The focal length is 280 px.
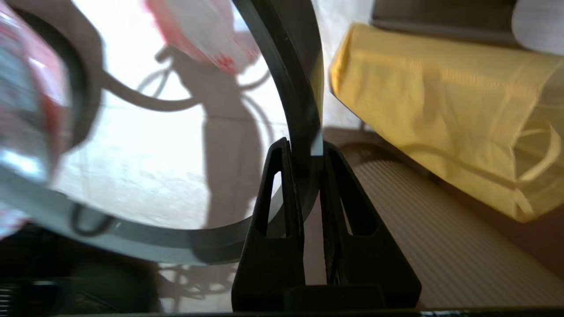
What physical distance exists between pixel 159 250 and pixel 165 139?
413mm

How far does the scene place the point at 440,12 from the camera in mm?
498

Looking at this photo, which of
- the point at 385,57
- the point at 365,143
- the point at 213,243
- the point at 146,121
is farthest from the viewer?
the point at 365,143

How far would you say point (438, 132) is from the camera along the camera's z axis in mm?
407

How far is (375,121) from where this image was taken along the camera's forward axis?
20.67 inches

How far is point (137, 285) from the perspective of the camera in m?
0.63

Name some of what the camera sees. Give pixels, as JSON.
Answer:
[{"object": "hoop", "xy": [290, 79]}]

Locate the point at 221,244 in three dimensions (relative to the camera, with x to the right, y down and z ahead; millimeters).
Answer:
(-42, 61, 200)

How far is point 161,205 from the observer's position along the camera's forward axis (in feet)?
2.13

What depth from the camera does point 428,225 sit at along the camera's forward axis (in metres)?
0.45

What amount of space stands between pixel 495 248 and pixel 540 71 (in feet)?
0.85

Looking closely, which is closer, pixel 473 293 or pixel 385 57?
pixel 473 293

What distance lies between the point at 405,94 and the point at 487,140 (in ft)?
0.44

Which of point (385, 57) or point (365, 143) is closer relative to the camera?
point (385, 57)

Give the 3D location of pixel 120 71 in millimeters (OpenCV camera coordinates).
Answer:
(-281, -151, 498)

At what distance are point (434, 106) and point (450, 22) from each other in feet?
0.65

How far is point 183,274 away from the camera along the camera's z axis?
762mm

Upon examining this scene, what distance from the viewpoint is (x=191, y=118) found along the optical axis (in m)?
0.57
